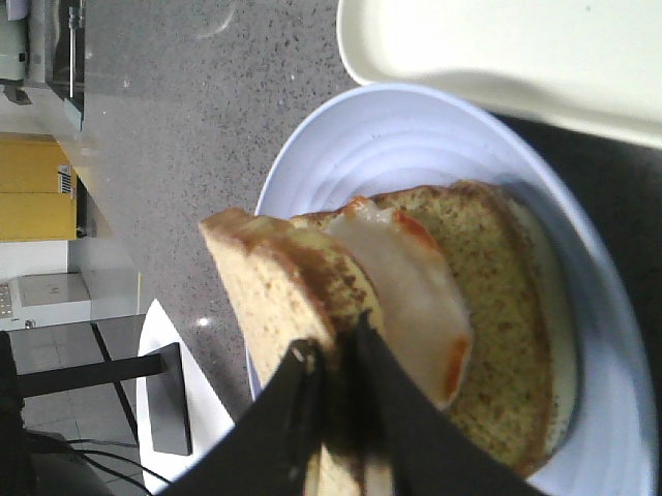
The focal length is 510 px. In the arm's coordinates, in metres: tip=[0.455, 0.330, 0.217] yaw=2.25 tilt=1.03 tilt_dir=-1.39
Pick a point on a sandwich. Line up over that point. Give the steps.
Sandwich: at (451, 269)
Where the gripper would land: (530, 345)
Offset right in the picture ≈ -0.025 m
Offset up in the picture ≈ 0.024 m
Picture right, in the arm's axes = (cos(yaw), sin(yaw)) = (cos(2.25), sin(2.25)) = (-0.628, 0.778)
Picture up, in the arm's axes = (-sin(yaw), cos(yaw)) = (-0.778, -0.628)
Move = offset right × picture right + offset up × picture up = -0.025 × (-0.628, 0.778) + 0.024 × (-0.778, -0.628) = (-0.003, -0.035) m
Target = tip + move = (0.455, 0.330) + (-0.003, -0.035) = (0.452, 0.295) m
Length of the move = √((-0.003)² + (-0.035)²) = 0.035 m
Already lined up (within 0.02 m)? 0.035 ≥ 0.02, so no
